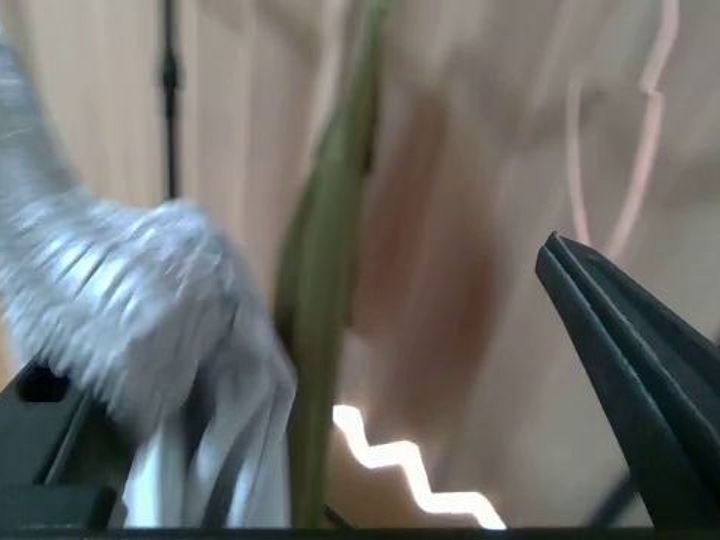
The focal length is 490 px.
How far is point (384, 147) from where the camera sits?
707 millimetres

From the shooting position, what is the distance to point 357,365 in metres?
0.978

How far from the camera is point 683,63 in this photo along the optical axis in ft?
1.672

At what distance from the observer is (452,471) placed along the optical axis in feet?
3.289

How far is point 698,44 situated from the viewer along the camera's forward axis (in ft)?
1.632

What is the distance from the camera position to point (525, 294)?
2.359 ft

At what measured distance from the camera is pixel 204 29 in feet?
2.534

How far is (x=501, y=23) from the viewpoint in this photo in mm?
563
